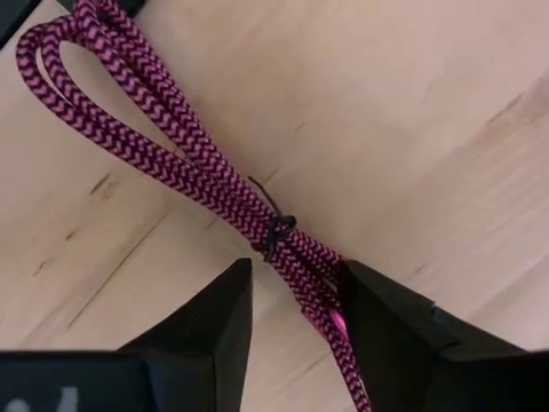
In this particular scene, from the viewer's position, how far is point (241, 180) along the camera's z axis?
0.094 m

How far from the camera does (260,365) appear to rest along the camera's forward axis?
0.372 ft

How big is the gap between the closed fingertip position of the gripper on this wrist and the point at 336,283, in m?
0.011

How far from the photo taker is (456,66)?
93mm

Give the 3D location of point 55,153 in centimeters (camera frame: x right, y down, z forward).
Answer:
(-5.7, -1.4, 9.4)

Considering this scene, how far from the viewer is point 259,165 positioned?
0.098m

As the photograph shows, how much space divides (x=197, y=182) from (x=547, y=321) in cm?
11.5

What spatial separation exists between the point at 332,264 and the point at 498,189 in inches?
1.99

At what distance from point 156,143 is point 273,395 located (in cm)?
8.6

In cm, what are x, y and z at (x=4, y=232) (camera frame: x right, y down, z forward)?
(-7.4, 0.7, 9.8)

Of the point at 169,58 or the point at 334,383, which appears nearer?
the point at 169,58

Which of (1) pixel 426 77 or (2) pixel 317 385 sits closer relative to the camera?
(1) pixel 426 77

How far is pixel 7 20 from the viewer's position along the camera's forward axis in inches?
3.30

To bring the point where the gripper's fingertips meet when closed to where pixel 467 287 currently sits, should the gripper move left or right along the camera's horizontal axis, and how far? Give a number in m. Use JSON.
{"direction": "right", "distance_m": 0.049}

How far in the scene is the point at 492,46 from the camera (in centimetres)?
9.3

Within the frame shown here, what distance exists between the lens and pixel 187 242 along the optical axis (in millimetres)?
102

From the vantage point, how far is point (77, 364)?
3.3 centimetres

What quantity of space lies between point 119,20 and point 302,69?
4.4 centimetres

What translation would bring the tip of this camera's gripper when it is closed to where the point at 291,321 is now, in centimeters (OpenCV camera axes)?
(-0.3, 1.5, 0.1)

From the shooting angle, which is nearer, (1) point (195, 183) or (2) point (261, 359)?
(1) point (195, 183)

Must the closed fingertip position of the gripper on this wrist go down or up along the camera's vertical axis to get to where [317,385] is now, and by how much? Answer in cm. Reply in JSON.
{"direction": "down", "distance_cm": 3.8}

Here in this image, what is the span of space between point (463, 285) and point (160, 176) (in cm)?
9.2

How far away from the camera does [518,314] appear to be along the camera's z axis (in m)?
0.114

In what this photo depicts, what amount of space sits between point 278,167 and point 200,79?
0.097 ft

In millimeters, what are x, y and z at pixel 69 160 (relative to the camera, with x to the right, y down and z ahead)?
(-54, -12, 95)
